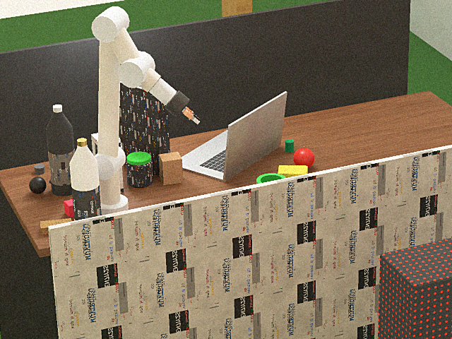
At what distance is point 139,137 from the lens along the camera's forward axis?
15.274 feet

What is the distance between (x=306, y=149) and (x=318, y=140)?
238 millimetres

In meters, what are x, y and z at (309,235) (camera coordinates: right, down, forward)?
(0.267, 0.211, 4.300)

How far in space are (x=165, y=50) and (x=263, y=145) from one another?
57.1cm

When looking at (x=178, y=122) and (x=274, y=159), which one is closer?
(x=274, y=159)

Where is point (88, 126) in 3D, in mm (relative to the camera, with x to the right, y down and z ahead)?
(-512, -162, 5019)

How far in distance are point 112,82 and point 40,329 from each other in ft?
4.802

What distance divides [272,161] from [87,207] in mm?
791

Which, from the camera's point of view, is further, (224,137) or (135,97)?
(224,137)

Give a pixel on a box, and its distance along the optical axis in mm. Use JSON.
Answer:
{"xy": [171, 168], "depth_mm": 4582}

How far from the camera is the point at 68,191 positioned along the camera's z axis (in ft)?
14.910

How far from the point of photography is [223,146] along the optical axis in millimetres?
4844

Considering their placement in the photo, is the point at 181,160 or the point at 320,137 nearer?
the point at 181,160

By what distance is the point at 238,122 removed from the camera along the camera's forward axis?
4533mm

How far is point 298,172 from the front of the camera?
15.000 feet

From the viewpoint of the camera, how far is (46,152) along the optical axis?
4.998 meters

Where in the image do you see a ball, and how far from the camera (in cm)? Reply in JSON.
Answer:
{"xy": [37, 185], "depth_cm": 453.2}

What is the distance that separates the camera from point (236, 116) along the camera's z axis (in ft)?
17.191

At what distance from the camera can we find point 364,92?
5.419 metres
